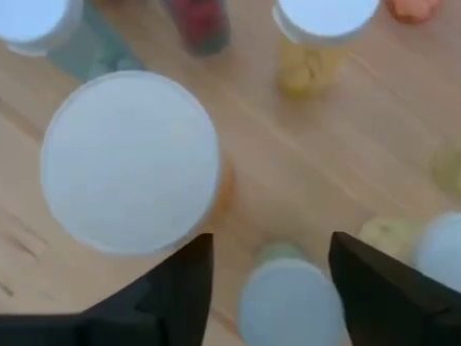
how far sideways is the small bottle at (319, 24) from the tool tip
(Unit: centimetres) -> 0.9 right
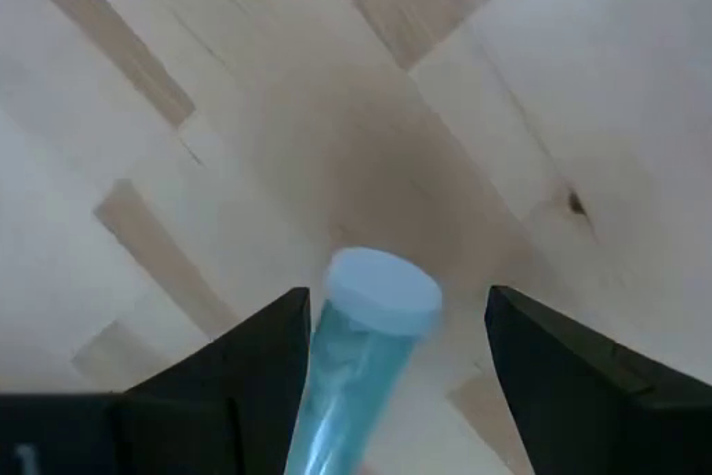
how far sideways is the small bottle from the tool tip
(Unit: centimetres) -> 0.5 left
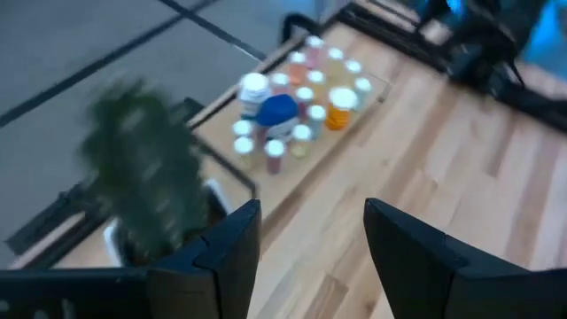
how far sideways is the cap at (343, 97) from the tool tip
(Unit: centimetres) -> 8.2 right
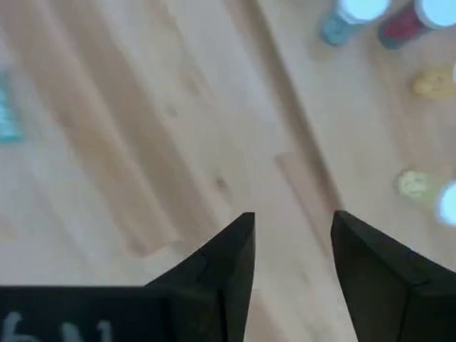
how far sideways is the pale yellow bottle at (452, 198) from the tool tip
(Unit: centimetres) -> 9.7 right
